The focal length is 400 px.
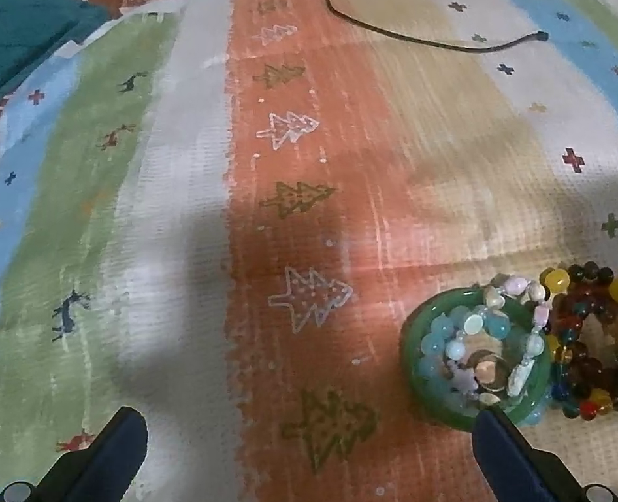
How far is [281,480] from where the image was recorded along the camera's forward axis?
0.15 meters

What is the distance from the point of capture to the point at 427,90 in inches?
10.77

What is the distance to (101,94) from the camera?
0.33 metres

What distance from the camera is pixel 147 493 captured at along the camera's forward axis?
5.99 inches

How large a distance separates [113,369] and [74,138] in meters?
0.23

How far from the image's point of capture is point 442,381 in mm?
169

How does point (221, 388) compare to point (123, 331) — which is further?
point (123, 331)

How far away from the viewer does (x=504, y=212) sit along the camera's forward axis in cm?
21.0

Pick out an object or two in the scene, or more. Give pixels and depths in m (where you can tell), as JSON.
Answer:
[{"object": "bangle", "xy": [417, 365]}, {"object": "dark beads", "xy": [611, 345], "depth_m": 0.164}, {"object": "striped cloth", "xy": [198, 234], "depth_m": 0.222}]

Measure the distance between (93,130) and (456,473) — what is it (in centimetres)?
35.9

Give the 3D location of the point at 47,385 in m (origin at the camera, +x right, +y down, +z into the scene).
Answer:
(-0.152, 0.073, 0.187)

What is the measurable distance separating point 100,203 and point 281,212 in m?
0.13

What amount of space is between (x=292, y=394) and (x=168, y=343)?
0.07 metres

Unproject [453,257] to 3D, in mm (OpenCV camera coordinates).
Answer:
(76, 2, 203)

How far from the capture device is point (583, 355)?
6.45 inches

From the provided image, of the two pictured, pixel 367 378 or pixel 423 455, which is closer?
pixel 423 455

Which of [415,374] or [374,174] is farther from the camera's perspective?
[374,174]

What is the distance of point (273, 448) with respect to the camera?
0.16m
